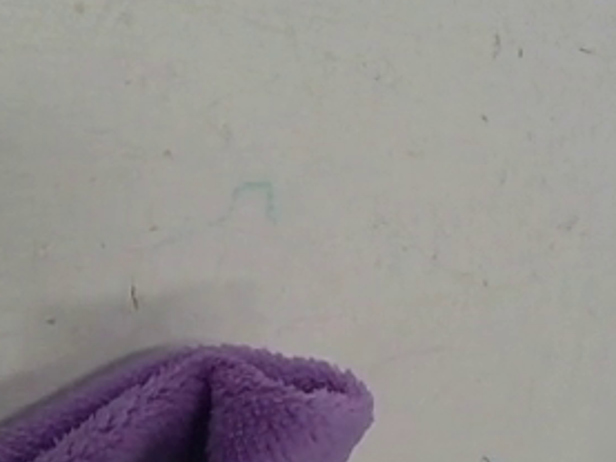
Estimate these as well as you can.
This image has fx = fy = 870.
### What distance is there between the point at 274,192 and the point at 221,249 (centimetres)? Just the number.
1.9

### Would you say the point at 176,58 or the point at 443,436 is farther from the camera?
point at 443,436

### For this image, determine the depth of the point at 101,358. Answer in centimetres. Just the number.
15.2

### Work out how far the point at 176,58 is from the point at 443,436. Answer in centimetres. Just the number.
14.4

